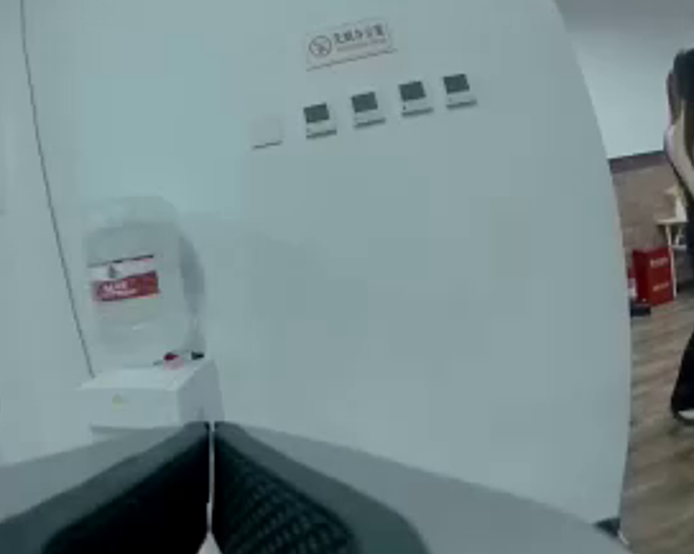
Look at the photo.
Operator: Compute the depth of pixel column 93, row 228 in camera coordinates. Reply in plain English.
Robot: Looks like 782 mm.
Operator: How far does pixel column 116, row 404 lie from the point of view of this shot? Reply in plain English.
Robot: About 810 mm from the camera.
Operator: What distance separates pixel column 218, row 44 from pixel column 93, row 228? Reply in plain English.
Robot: It's about 692 mm.
